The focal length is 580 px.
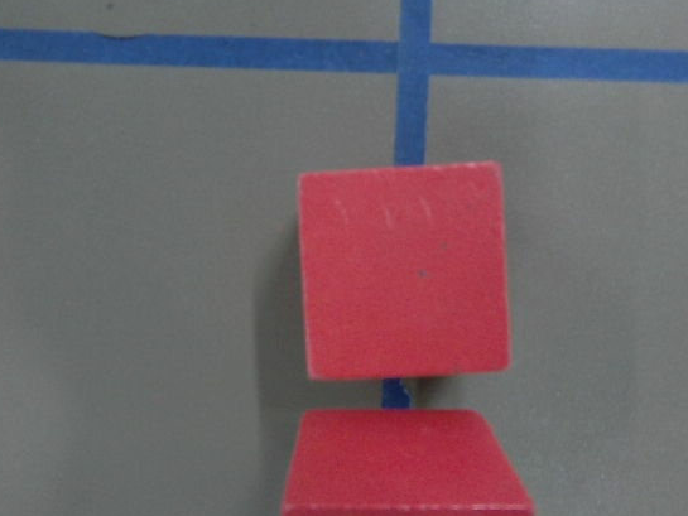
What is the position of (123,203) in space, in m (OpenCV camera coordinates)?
(-0.073, -0.018, 0.193)

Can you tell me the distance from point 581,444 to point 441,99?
123 mm

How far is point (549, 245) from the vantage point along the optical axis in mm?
189

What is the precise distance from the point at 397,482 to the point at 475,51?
0.436 feet

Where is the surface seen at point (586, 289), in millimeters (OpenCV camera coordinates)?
(79, 10, 189)

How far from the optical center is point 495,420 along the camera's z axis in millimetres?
193

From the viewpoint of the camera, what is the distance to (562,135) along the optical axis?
187 mm

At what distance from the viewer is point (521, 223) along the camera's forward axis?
189 mm

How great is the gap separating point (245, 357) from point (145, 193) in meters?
0.06

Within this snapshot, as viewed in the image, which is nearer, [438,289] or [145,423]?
[438,289]

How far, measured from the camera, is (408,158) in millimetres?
188

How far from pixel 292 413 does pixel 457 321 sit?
7.9cm

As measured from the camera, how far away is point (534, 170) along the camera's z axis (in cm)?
18.8

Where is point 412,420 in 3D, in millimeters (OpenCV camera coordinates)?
(18, 44, 156)

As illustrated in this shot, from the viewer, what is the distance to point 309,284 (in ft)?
0.47

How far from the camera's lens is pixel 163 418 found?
197mm

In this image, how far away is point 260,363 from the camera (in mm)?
194

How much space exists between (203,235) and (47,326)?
6.2cm

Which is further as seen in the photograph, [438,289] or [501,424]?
[501,424]

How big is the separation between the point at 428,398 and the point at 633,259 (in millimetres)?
80

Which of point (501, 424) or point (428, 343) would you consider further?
point (501, 424)
